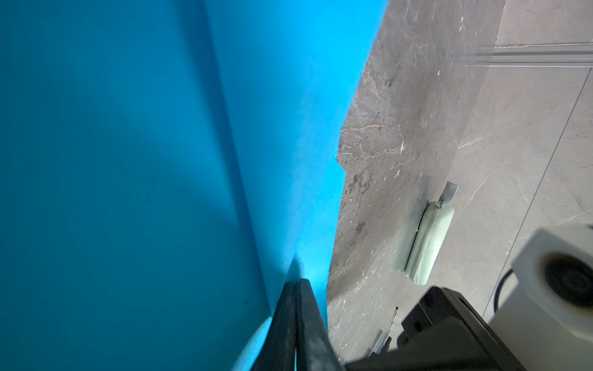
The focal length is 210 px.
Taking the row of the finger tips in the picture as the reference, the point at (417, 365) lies below it.
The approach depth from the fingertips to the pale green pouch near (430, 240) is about 9.6 inches.
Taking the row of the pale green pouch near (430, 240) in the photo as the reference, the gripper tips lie below it.
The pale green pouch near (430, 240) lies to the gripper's right.
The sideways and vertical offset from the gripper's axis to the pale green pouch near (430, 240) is 10.5 inches to the right and 7.8 inches down.
